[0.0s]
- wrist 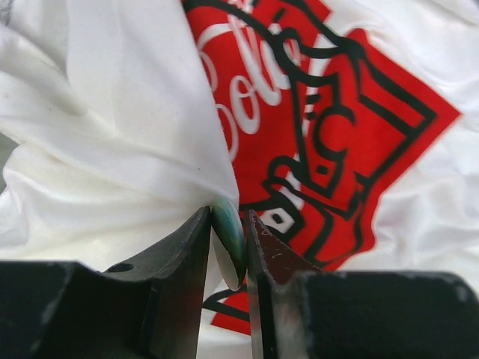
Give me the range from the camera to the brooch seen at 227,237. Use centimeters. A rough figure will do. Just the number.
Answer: 13
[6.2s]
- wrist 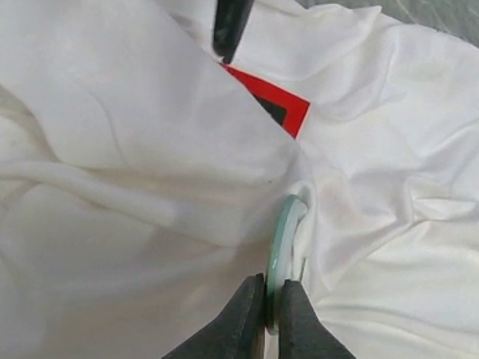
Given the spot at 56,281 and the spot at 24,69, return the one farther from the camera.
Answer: spot at 24,69
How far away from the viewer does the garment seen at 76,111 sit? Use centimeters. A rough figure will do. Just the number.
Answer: 22
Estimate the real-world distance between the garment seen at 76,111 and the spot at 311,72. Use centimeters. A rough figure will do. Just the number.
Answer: 18
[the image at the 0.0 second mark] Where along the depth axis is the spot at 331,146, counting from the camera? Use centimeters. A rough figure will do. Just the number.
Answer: 20
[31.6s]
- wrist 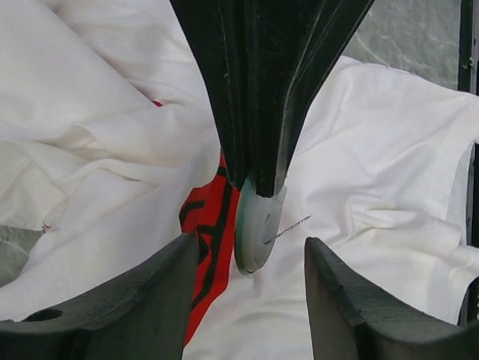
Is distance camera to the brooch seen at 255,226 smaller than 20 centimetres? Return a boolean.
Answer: true
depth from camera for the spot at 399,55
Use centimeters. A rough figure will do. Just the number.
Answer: 40
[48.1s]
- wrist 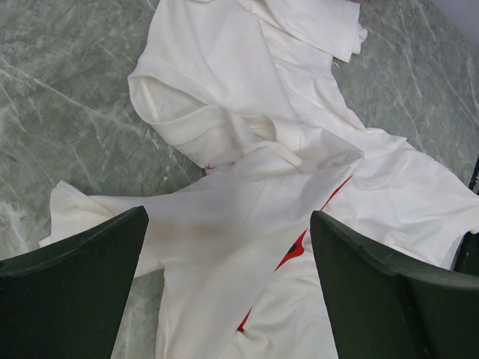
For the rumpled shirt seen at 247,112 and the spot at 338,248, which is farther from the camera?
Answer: rumpled shirt seen at 247,112
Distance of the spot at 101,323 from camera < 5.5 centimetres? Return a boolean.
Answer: false
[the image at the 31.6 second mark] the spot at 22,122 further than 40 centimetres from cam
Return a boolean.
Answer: false
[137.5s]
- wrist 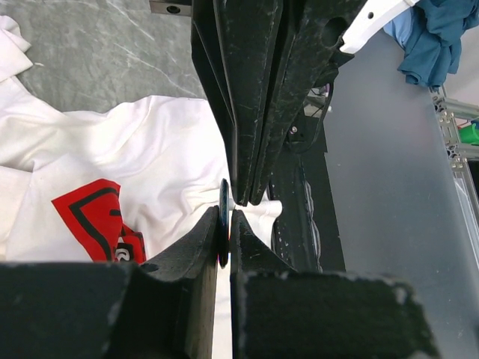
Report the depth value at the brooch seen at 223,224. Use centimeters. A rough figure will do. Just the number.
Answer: 13
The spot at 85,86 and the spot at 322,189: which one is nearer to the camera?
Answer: spot at 85,86
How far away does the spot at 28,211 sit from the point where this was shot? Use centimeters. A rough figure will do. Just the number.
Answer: 24
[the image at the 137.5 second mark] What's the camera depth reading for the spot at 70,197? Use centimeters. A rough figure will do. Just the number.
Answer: 26
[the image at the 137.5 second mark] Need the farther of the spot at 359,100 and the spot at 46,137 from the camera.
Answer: spot at 359,100
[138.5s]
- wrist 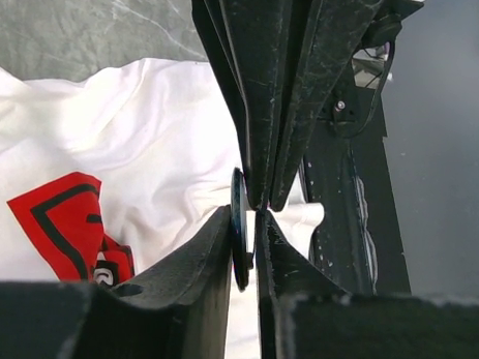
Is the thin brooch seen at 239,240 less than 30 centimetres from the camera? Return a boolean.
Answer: true
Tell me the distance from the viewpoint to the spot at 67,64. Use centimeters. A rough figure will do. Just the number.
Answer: 38
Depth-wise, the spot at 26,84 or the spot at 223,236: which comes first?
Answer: spot at 223,236
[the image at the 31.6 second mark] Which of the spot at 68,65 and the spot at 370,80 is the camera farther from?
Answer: spot at 370,80
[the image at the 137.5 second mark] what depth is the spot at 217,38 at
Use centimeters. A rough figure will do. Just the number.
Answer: 11
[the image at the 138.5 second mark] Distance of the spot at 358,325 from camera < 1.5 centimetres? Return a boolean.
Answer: false
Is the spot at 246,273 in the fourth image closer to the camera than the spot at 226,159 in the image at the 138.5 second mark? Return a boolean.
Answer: true
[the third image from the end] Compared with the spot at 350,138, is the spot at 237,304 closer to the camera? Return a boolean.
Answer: true
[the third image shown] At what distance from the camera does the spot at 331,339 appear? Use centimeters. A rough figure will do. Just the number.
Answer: 9
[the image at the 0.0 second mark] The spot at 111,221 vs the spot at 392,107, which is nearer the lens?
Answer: spot at 111,221
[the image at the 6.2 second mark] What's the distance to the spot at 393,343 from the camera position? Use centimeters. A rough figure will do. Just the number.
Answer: 31
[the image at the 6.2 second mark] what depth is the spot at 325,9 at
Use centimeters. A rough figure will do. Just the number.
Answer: 36
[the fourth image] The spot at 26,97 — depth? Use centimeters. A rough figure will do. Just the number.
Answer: 26
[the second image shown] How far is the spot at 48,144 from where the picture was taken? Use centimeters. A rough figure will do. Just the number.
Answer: 22
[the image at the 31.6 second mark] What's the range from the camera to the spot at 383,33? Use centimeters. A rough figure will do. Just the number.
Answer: 40
